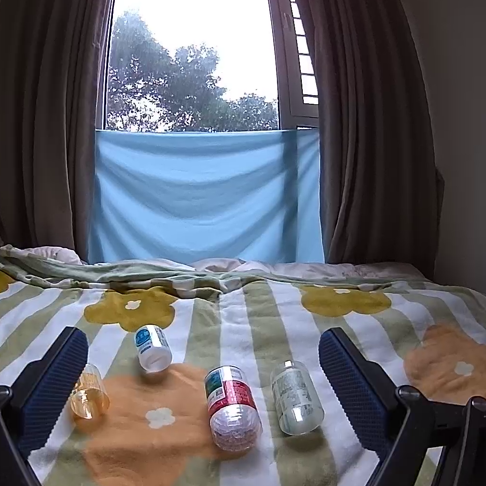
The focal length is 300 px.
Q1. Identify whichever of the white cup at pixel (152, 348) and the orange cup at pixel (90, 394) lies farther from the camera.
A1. The white cup.

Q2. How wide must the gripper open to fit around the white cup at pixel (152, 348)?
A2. Approx. 5.8 centimeters.

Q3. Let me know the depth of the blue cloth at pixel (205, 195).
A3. Approx. 129.9 centimeters.

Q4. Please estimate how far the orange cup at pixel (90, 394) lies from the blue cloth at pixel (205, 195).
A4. Approx. 104.4 centimeters.

